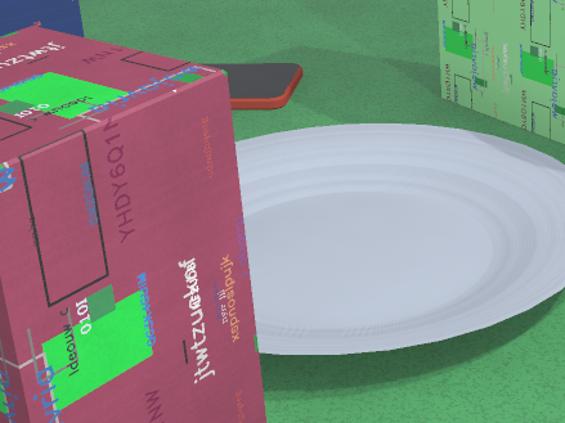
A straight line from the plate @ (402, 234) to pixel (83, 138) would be 40 centimetres long.
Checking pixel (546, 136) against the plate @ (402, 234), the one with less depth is the plate @ (402, 234).
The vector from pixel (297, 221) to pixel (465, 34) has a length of 19 centimetres.
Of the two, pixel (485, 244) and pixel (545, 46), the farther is pixel (545, 46).
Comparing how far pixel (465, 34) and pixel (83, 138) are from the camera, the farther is pixel (465, 34).
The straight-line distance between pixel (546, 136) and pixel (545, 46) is 6 centimetres.
